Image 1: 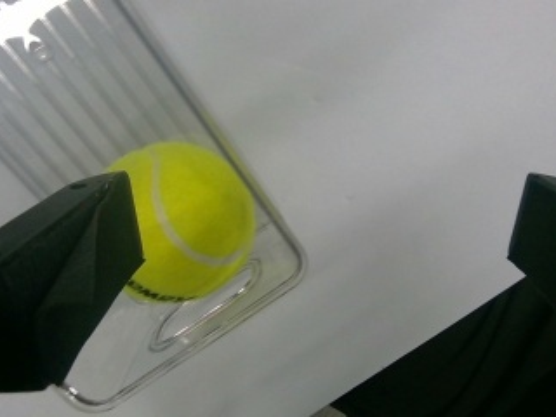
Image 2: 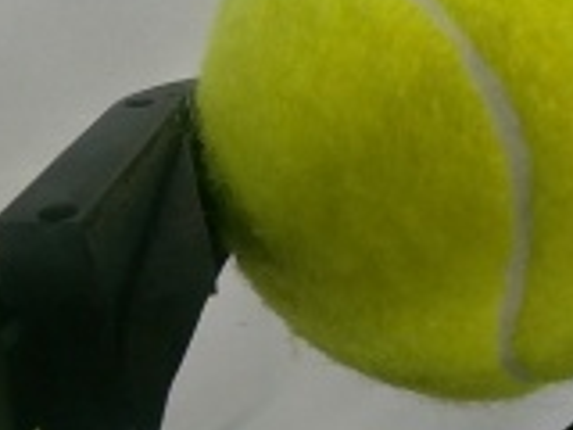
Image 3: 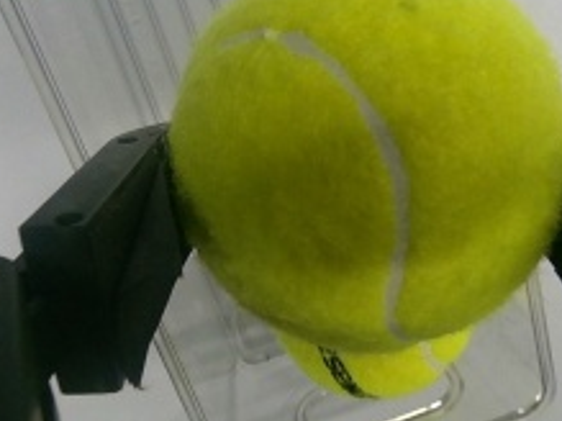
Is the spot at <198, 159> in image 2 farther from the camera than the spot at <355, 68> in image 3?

yep

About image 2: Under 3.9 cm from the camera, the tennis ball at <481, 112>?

nope

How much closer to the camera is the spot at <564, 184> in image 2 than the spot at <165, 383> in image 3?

14.7 cm

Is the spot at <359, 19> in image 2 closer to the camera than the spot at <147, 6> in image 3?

yep

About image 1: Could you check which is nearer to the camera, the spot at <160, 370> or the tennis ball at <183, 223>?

the tennis ball at <183, 223>

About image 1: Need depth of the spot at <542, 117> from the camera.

20.7 cm

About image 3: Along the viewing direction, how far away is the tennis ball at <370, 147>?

7.8 cm

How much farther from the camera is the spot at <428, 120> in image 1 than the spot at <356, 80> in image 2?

11.8 cm

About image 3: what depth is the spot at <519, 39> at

8.4 cm

